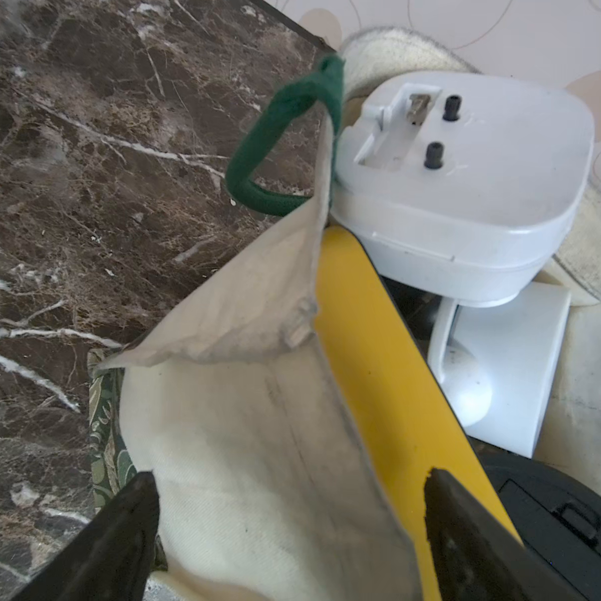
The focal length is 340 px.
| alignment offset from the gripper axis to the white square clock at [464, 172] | right by 0.063 metres and up by 0.072 metres |
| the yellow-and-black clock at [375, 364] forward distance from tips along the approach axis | 0.028 metres |
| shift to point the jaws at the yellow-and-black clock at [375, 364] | right by 0.028 metres and up by 0.020 metres |
